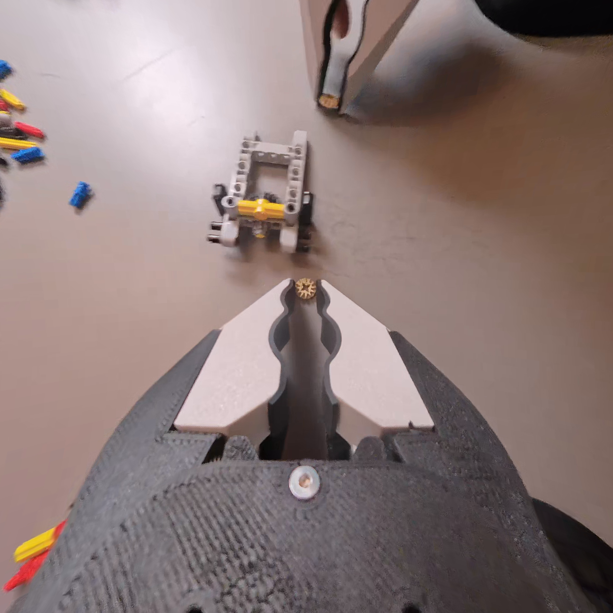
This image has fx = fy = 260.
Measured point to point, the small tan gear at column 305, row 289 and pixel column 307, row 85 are 0.146 metres apart.
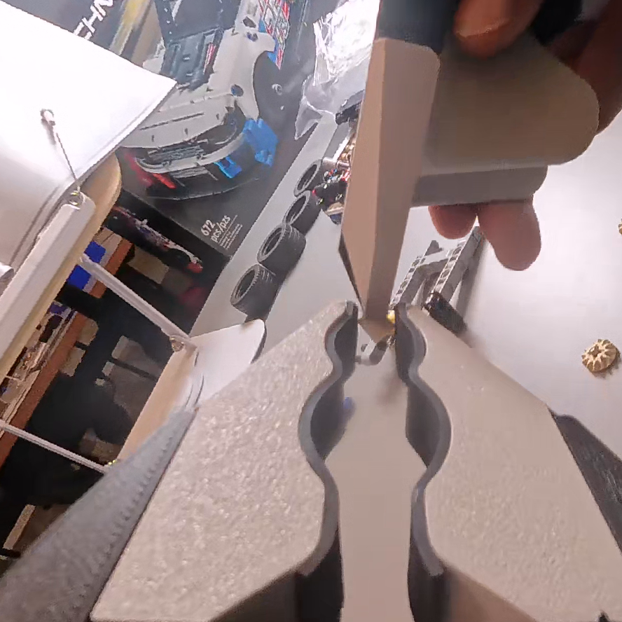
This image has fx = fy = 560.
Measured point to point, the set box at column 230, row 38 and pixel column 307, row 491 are 0.652 metres apart.
